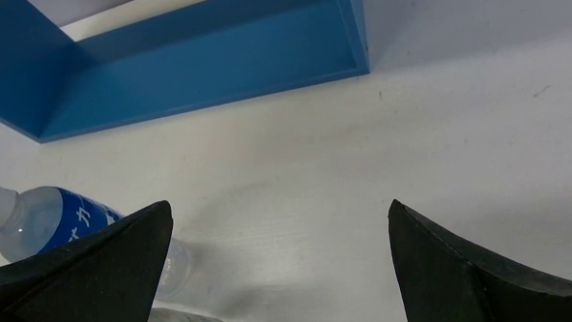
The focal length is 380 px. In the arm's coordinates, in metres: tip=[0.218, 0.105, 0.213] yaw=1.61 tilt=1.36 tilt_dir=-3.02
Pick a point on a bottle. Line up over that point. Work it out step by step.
Bottle: pixel (29, 222)
Where the gripper would land: (372, 291)
Error right in the image ≈ -0.199 m
Error up in the image ≈ 0.028 m
Image right, in the arm's axes = (cos(yaw), sin(yaw)) = (cos(1.61), sin(1.61)) = (-0.039, 0.999)
Image up, in the arm's axes = (-sin(yaw), cos(yaw)) = (-0.999, -0.039)
Move = error right × image right + error up × image up = -0.199 × (-0.039, 0.999) + 0.028 × (-0.999, -0.039) = (-0.020, -0.200) m
Target = tip + move = (0.218, 0.105) + (-0.020, -0.200) = (0.198, -0.095) m
Length of the move = √((-0.020)² + (-0.200)²) = 0.201 m
Lined up before moving (within 0.02 m)? 0.201 ≥ 0.02, so no
